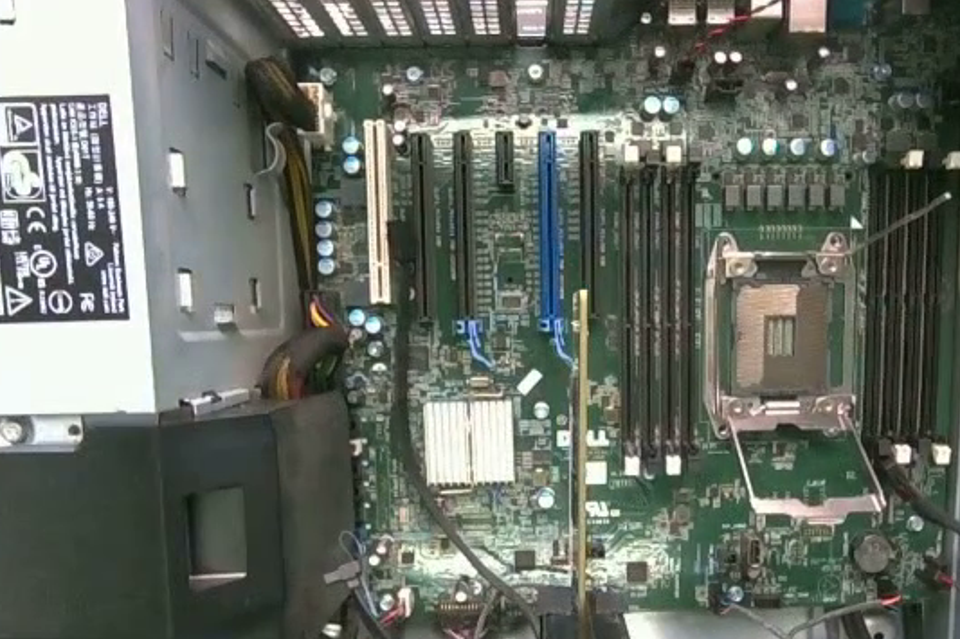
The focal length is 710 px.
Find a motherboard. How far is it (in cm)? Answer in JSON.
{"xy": [683, 287], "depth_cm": 35.4}
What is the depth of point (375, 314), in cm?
35.1
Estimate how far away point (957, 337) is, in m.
0.36
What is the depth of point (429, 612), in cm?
37.3
